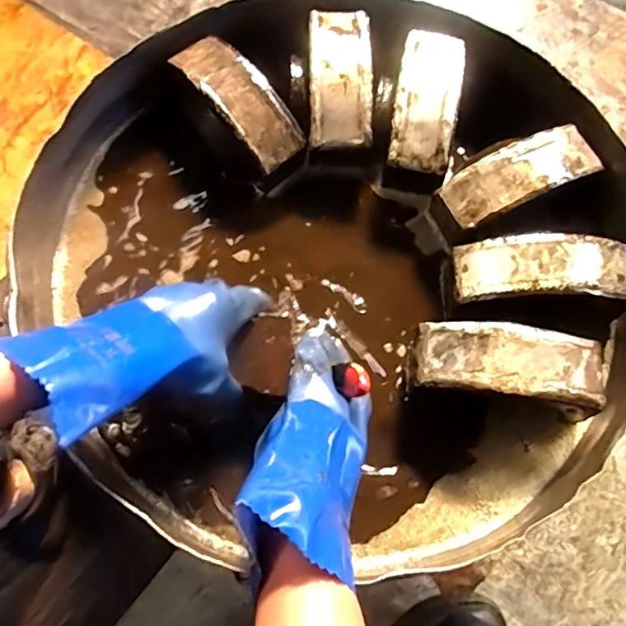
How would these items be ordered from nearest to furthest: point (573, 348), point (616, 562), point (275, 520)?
1. point (275, 520)
2. point (573, 348)
3. point (616, 562)

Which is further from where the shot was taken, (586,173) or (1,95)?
(1,95)

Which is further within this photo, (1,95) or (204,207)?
(1,95)

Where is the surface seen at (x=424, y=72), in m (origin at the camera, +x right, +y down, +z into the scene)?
(0.110, -0.237, 0.538)

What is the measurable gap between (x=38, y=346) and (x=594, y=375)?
42.5 centimetres

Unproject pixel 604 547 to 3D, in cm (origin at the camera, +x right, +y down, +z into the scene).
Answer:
(38.6, 31.0, 72.2)

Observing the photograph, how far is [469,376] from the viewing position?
1.471ft

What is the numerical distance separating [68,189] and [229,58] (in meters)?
0.207

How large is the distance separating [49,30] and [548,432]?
1.049 metres

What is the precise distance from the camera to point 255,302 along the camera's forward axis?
1.547ft

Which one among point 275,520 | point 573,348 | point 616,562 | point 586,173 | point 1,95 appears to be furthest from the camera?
point 1,95

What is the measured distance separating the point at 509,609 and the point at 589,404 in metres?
0.394

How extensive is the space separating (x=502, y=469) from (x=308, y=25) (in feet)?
1.530

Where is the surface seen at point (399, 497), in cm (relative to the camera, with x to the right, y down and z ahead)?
(7.6, 16.3, 48.2)

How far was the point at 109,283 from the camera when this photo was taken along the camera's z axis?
53.5cm

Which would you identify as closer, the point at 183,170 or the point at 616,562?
the point at 183,170

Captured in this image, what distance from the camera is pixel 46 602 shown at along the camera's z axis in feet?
2.346

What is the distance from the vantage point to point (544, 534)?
0.719 meters

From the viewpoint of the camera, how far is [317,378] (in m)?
0.410

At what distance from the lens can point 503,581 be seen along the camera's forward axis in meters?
0.698

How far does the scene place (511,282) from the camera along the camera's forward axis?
0.472 metres

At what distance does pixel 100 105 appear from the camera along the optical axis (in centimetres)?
53.8

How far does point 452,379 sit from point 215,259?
0.829ft
